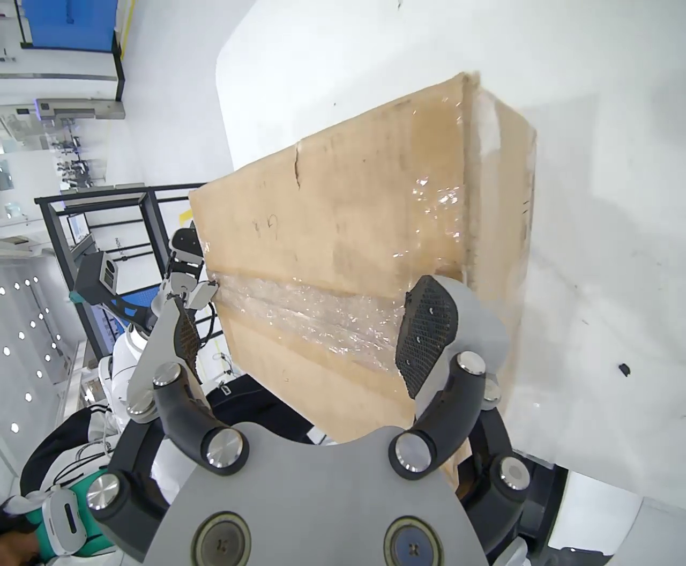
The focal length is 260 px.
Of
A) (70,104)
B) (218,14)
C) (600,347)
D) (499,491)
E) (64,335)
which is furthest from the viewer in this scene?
(64,335)

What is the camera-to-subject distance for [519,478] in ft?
0.206

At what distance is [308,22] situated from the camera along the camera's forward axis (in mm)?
301

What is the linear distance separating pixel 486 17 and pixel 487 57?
0.030 meters

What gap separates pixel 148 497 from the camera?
0.208 ft

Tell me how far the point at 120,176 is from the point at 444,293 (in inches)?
191.70

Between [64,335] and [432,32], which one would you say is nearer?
[432,32]

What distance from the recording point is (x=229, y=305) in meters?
0.310

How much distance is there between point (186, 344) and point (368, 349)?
10.1 centimetres

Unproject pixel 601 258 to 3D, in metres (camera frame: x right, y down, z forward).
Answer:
(0.206, -0.013, 0.177)

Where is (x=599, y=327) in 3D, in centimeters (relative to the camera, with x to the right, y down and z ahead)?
(21.8, 4.2, 18.9)

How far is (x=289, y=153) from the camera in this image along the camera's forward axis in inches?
6.21

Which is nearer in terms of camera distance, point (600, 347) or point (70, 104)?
point (600, 347)

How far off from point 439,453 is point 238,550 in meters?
0.047

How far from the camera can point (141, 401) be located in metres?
0.077

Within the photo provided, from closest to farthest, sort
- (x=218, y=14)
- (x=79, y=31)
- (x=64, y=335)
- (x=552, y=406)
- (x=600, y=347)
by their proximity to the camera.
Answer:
(x=600, y=347) < (x=552, y=406) < (x=218, y=14) < (x=79, y=31) < (x=64, y=335)

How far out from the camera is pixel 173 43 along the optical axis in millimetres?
1932

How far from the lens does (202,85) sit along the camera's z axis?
5.929 ft

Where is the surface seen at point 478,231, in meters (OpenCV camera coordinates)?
(0.061, -0.018, 0.103)

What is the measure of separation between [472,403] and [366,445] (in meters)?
0.033

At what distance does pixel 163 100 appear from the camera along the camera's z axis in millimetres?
2366

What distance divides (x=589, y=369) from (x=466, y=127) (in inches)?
9.71

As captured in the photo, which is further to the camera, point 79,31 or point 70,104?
point 70,104
